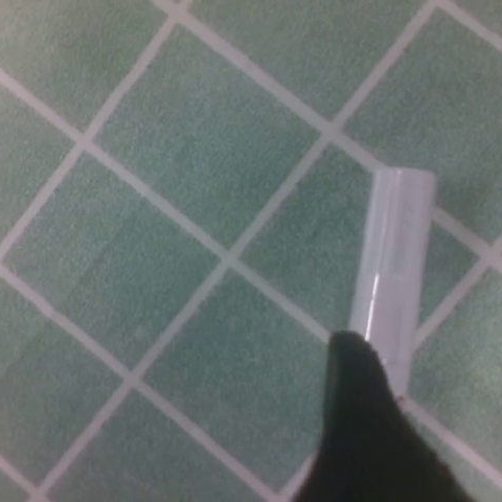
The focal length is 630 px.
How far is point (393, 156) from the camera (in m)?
0.16
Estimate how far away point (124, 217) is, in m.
0.17
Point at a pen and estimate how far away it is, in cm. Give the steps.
Pixel: (395, 251)
Edge pixels: (357, 274), (421, 285)
Span in the image = sqrt((421 - 357)^2 + (285 - 274)^2) = 65 px
Real span ≈ 1.5 cm
Depth = focal length * real span / span in the image = 630 * 1.5 / 65 = 14.5 cm
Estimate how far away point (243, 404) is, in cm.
16.3
